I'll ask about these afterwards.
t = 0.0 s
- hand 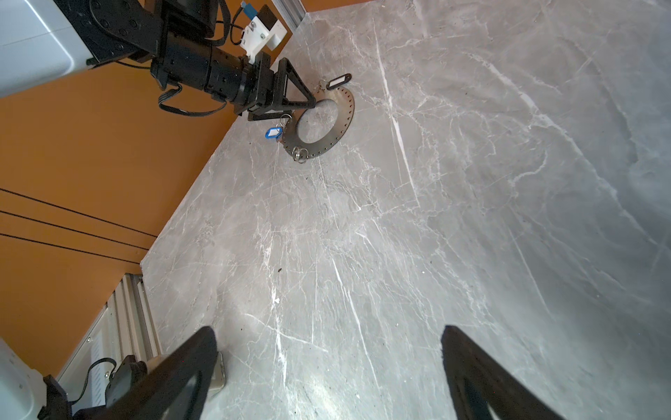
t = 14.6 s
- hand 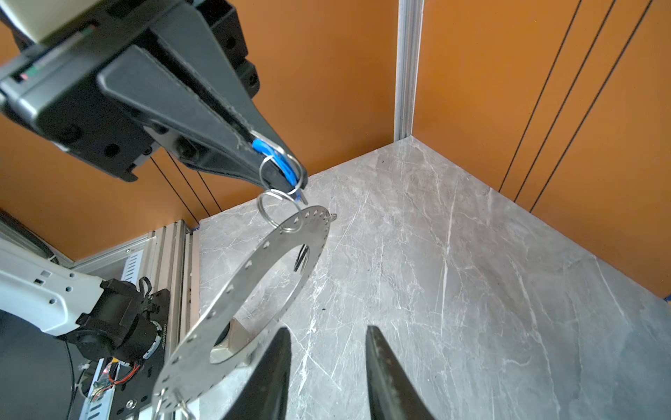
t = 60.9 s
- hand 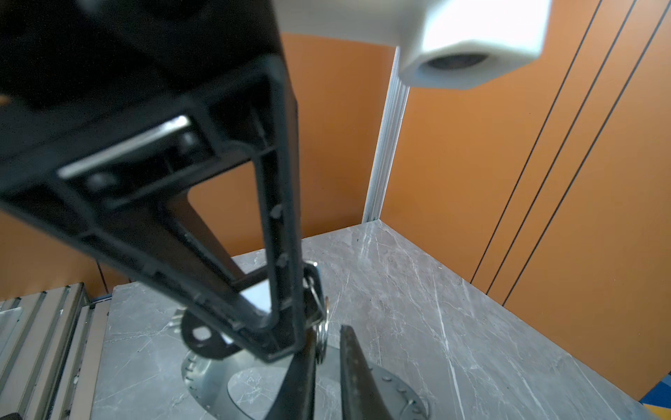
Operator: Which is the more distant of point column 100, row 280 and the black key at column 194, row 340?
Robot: Point column 100, row 280 is further away.
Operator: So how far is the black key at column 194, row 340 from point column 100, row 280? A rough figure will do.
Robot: Close to 55 centimetres.
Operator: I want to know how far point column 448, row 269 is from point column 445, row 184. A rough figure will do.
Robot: approx 21 centimetres
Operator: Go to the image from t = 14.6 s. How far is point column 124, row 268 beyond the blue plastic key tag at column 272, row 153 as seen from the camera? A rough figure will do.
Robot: Just about 47 centimetres.
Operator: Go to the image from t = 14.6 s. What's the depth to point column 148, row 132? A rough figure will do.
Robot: Somewhere near 11 centimetres.
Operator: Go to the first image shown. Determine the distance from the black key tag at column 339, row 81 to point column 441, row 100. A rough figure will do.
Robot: I get 19 centimetres.
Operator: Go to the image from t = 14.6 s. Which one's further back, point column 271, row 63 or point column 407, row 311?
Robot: point column 271, row 63
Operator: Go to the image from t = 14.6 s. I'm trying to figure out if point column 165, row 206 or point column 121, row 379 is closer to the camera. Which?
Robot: Point column 121, row 379 is the nearer one.
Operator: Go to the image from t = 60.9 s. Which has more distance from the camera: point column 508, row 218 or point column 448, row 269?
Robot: My answer is point column 448, row 269.
